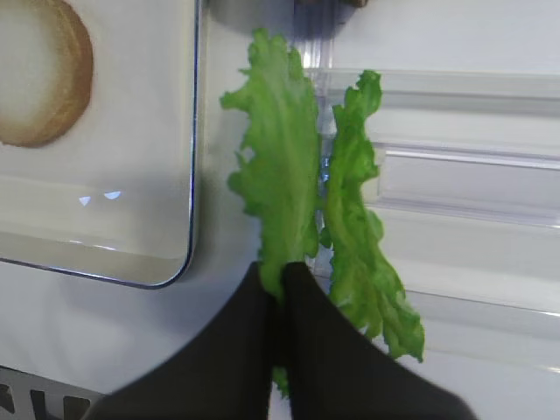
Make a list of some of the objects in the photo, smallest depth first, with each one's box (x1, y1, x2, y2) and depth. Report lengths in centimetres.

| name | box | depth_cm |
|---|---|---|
| clear plastic container | [294, 0, 560, 312] | 21.2 |
| bread bun | [0, 0, 94, 147] | 24.6 |
| white enamel tray | [0, 0, 200, 287] | 27.1 |
| gray metal perforated part | [0, 367, 102, 420] | 47.6 |

